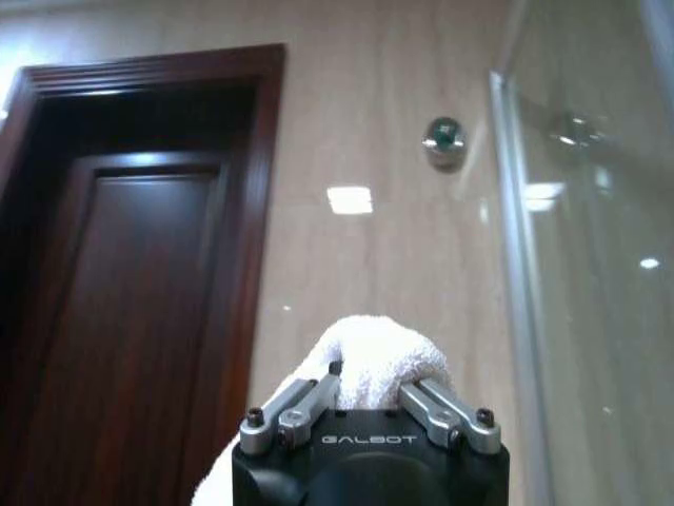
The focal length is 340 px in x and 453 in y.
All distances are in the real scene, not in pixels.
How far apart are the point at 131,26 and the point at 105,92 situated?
0.620 feet

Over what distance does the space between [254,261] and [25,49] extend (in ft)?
3.002

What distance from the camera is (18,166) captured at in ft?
2.811

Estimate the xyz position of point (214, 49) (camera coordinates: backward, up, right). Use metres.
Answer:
(-0.920, 0.418, -0.339)

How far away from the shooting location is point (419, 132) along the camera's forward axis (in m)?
0.776

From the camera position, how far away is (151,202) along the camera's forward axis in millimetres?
884

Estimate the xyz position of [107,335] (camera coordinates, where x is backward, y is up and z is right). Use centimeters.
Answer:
(-82.1, -14.4, -56.1)

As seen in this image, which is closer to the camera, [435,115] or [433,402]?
[433,402]

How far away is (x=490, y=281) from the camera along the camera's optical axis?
0.662 m

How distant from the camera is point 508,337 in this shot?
2.061 feet

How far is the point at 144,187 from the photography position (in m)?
0.897

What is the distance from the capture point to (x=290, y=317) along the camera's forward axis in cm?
70.1

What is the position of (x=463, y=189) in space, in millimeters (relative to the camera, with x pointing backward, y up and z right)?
(-724, 107, 262)

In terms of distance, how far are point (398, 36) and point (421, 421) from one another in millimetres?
872

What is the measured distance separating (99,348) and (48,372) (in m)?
0.126

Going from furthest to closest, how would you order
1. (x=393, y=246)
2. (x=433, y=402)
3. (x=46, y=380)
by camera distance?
(x=46, y=380), (x=393, y=246), (x=433, y=402)

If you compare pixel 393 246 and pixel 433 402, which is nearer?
pixel 433 402

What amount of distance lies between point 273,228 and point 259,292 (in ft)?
0.374

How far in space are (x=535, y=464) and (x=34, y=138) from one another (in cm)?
128.0

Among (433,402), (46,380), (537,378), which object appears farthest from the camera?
(46,380)

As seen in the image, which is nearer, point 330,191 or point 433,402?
point 433,402

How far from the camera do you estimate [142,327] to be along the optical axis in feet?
2.656

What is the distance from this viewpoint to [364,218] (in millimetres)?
738
